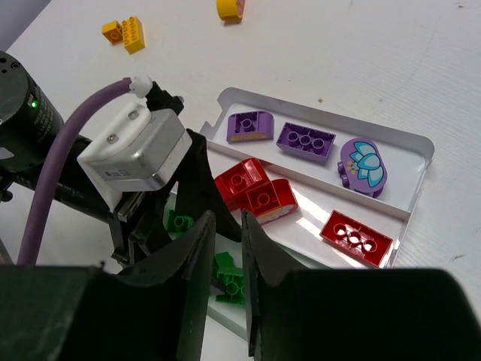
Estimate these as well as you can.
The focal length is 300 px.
distance camera to the purple lego at <252, 125> - 38.4 cm.
the yellow lego at <132, 31> depth - 52.2 cm.
the purple lego at <252, 125> real-world length - 6.0 cm.
the yellow lego at <132, 31> aperture needed - 3.7 cm.
